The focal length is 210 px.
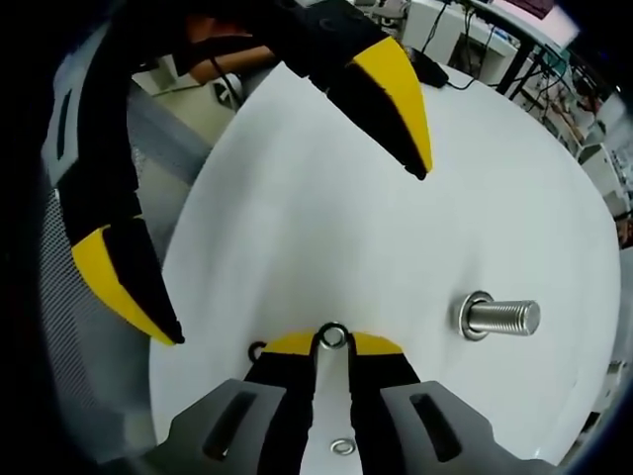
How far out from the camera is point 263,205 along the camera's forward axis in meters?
0.149

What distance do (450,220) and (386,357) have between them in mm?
117

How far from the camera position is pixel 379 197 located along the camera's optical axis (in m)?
0.148

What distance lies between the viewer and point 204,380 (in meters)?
0.116

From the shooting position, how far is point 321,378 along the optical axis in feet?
0.385

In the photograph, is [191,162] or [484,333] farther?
[191,162]

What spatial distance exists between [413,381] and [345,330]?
0.216 feet

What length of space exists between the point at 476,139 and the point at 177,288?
32.1cm

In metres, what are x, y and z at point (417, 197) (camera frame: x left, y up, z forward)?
(-0.072, 0.035, 0.147)

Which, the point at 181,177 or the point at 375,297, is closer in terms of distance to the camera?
the point at 375,297

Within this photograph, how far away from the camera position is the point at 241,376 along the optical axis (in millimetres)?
118

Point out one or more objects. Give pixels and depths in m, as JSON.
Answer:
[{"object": "large bolt", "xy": [497, 316], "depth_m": 0.082}, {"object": "small washer", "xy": [332, 334], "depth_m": 0.124}]

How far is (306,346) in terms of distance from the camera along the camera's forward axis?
0.290 ft

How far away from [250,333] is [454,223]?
0.170 metres

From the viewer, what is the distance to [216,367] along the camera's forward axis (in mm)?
120

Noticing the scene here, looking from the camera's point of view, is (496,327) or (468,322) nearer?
(496,327)

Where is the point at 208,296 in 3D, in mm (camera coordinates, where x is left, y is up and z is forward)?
(84, -39, 133)

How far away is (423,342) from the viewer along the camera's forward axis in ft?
0.395
